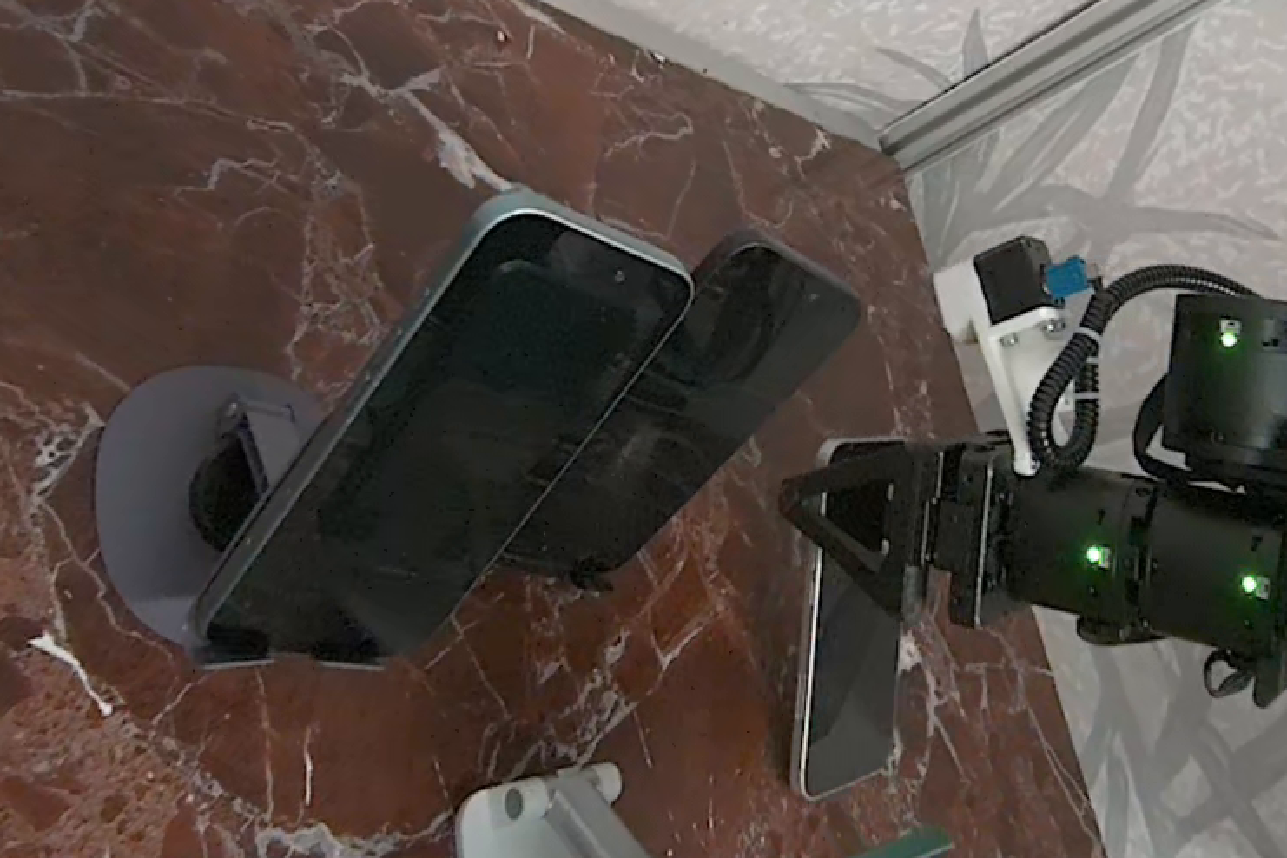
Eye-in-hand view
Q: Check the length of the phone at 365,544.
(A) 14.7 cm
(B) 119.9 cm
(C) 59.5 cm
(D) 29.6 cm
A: A
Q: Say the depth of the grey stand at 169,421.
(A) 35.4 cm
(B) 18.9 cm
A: A
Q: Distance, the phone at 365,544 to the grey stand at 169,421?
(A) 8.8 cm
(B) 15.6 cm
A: A
